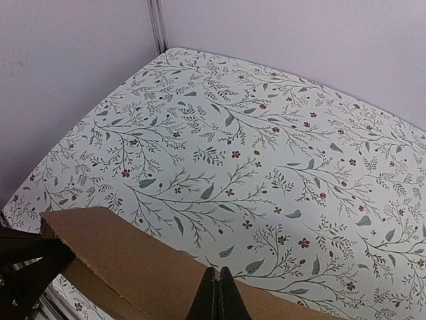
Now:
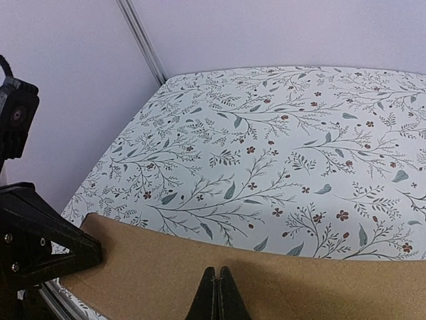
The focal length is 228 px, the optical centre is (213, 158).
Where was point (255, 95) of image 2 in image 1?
[253, 96]
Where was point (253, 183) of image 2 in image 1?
[231, 190]
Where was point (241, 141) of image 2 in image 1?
[228, 142]
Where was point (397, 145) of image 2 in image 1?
[370, 191]
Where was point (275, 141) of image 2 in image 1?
[261, 152]
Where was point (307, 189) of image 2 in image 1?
[279, 210]
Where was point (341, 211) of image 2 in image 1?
[304, 238]
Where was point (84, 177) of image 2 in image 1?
[62, 135]
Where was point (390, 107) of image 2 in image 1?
[376, 150]
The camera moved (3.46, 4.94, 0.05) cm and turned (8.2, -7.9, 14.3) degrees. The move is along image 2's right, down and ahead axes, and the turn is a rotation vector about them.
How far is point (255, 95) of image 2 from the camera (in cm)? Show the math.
Match in image 1: (253, 96)
Lens distortion: small
Without the rotation = (253, 96) rotated by (-8.2, 7.9, -14.3) degrees = (272, 117)
Shift in y = 117 − 95 = 22 px
Pixels from centre = 117 − 158 = -41 px
Depth = (focal length × move down − pixels from centre × move ahead) / shift = (228 × 4.94 − (-41) × 0.05) / 22 = (1126.32 − (-2.05)) / 22 = 1128.37 / 22 = 51.3 cm
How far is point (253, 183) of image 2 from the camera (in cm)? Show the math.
Match in image 1: (231, 190)
Lens distortion: small
Without the rotation = (231, 190) rotated by (-8.2, 7.9, -14.3) degrees = (276, 215)
Shift in y = 215 − 183 = 32 px
Pixels from centre = 215 − 158 = 57 px
Depth = (focal length × move down − pixels from centre × move ahead) / shift = (228 × 4.94 − 57 × 0.05) / 32 = (1126.32 − 2.85) / 32 = 1123.47 / 32 = 35.1 cm
